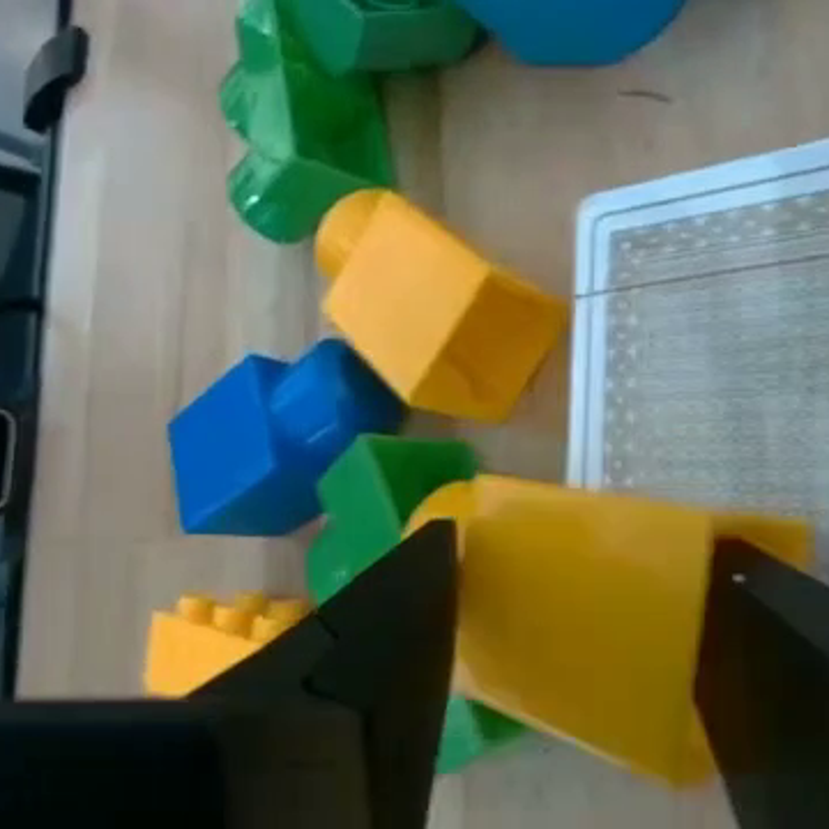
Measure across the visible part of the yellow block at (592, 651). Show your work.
Actual size ≈ 3.0 cm
Endpoints: (579, 742), (616, 496)
Size in pixels = √((616 - 579)² + (742 - 496)²) = 249 px
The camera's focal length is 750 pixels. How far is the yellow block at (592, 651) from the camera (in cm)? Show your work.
Distance = focal length × actual size / size in pixels = 750 × 3.0 / 249 = 9.0 cm
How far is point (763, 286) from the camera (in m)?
0.13
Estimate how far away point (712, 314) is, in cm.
13.8
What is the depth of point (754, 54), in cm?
14.2
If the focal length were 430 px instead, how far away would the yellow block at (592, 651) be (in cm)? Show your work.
Distance = focal length × actual size / size in pixels = 430 × 3.0 / 249 = 5.2 cm
